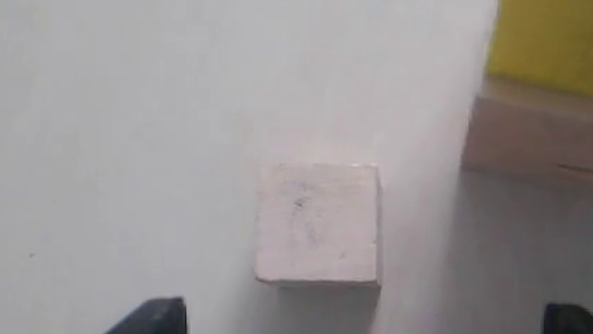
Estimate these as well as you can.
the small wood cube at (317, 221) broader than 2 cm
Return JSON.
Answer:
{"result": true}
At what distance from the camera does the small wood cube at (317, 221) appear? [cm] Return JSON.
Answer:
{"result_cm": 22.6}
